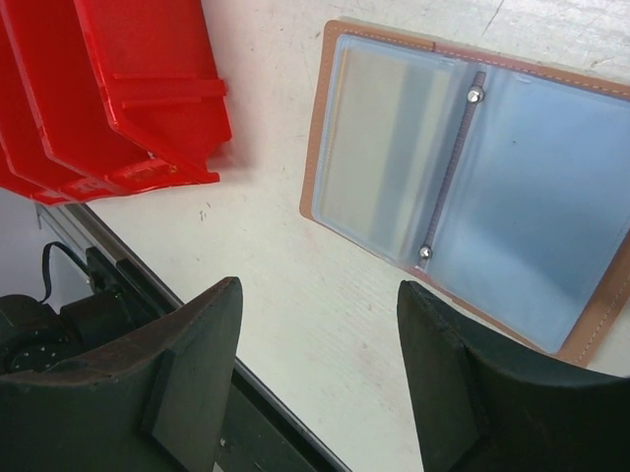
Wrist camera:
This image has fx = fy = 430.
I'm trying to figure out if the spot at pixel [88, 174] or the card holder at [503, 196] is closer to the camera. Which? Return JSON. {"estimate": "card holder at [503, 196]"}
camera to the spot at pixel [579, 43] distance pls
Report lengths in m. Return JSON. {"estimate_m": 0.141}
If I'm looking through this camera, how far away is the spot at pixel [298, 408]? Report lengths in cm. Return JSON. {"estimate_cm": 32.4}
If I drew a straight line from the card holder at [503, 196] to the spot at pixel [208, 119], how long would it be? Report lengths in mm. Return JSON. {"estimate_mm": 185}
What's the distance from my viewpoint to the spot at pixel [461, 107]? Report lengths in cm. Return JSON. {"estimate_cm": 17.0}
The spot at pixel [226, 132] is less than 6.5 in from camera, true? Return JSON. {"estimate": false}
